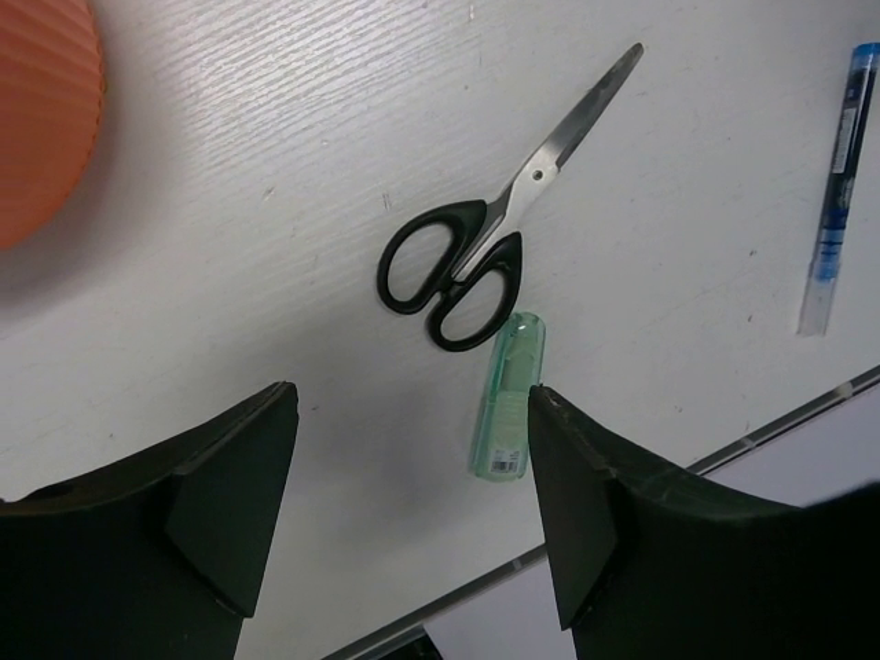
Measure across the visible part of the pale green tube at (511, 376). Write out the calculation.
Actual size ≈ 8.4 cm
Edge pixels: (495, 481), (521, 312)
Size in pixels = √((521 - 495)² + (481 - 312)²) = 171 px
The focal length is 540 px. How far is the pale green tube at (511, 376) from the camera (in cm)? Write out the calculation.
Distance = focal length × actual size / size in pixels = 540 × 8.4 / 171 = 26.5 cm
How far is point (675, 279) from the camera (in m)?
0.268
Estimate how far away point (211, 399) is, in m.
0.241
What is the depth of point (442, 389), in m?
0.260
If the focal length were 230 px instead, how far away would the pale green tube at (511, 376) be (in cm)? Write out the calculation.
Distance = focal length × actual size / size in pixels = 230 × 8.4 / 171 = 11.3 cm
